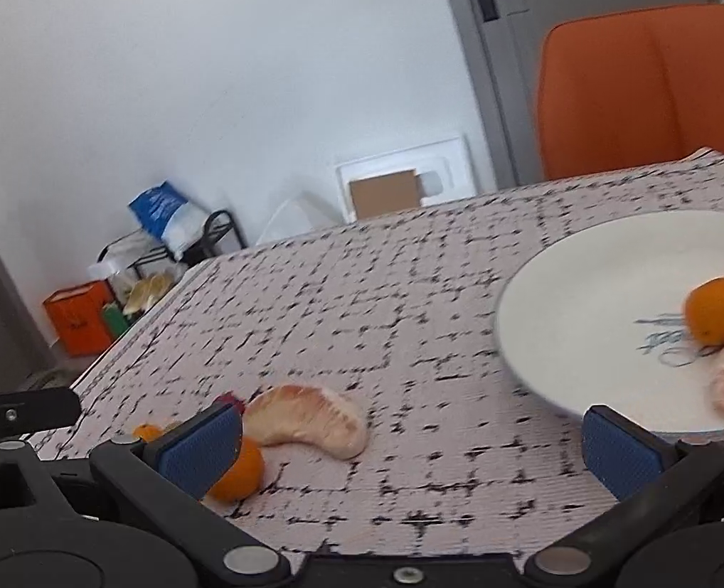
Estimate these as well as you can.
Operator: Out of the point at (655,28) and the point at (364,564), which is closer in?
Robot: the point at (364,564)
Operator: Give me the range from the camera to the point at (11,279). In m, please.
Robot: approx. 2.35 metres
Operator: Depth of the point at (97,2) from the viewer, in m?
Robot: approx. 1.71 metres
Operator: How much is the distance from the point at (364,564) to the point at (11,279), in m?
Robot: approx. 2.94 metres
Operator: If I drew a straight line from the point at (655,28) to the point at (644,245), how long would it be, in m?
Robot: approx. 0.59 metres
